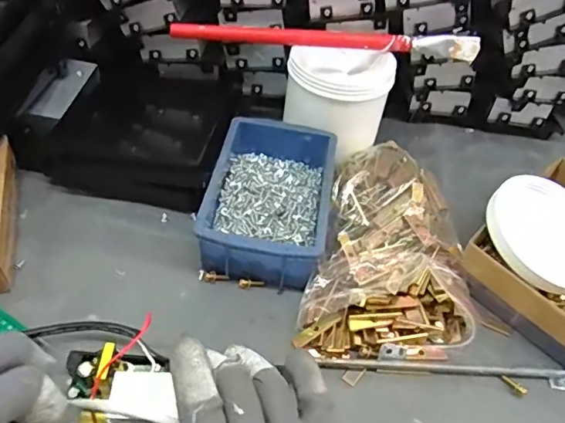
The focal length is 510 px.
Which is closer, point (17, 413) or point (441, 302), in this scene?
point (17, 413)

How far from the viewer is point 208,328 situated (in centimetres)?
36.0

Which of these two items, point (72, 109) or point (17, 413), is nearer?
point (17, 413)

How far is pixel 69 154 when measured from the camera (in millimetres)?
404

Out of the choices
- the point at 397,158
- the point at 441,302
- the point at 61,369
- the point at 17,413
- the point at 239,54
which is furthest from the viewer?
the point at 239,54

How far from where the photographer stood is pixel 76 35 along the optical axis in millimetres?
497

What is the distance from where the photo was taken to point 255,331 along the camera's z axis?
0.36 metres

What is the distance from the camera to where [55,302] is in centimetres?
36.1

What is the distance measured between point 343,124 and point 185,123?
0.608 ft

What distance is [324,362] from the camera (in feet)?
1.14

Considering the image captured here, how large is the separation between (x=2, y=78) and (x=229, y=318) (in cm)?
25.6

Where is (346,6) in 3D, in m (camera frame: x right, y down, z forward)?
(0.060, -0.194, 0.482)

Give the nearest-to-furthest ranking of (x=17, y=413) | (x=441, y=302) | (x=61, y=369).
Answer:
(x=17, y=413) → (x=61, y=369) → (x=441, y=302)

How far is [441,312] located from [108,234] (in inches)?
10.48

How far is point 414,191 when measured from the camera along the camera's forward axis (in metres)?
0.41

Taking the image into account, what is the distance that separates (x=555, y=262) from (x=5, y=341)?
1.215 ft

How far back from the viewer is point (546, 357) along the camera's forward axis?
0.38 metres

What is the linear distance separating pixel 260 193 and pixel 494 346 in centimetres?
21.4

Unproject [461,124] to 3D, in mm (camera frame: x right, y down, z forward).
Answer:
(194, -94, 555)

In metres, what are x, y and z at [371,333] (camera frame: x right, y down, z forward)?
(0.063, 0.086, 0.362)

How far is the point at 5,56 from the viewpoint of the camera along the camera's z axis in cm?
39.4

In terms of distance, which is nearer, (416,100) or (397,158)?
(397,158)

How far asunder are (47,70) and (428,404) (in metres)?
0.42
